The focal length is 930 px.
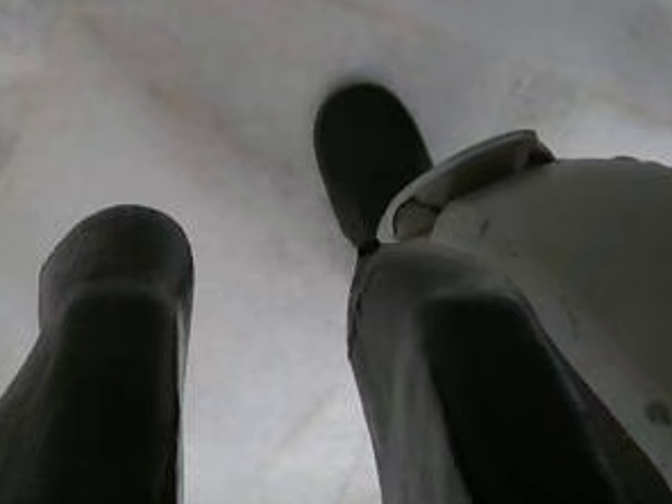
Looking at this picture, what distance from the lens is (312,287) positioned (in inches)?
26.24

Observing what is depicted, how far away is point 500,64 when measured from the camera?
638 mm

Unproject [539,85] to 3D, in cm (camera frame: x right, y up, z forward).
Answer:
(13.5, 11.3, 64.5)

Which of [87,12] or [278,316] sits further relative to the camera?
[278,316]

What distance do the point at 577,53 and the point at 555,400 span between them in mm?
604

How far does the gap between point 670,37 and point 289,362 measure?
1.115ft

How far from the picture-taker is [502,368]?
2.93 inches

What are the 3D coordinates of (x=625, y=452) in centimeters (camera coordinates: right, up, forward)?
(2.1, -1.4, 7.3)

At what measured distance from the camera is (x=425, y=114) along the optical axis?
2.108 feet

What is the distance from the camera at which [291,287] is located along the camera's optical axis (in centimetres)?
66.5

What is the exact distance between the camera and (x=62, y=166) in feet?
2.065

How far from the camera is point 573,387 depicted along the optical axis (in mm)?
76

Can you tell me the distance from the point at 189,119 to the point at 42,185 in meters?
0.115

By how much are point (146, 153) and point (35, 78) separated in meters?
0.093

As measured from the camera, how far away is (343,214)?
63.1 centimetres

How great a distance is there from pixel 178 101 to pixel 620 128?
30.1cm

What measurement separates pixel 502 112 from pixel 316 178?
13.3 cm

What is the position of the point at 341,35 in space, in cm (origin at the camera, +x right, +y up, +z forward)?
(0.3, 14.6, 62.3)

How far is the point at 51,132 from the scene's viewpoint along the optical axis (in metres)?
0.623
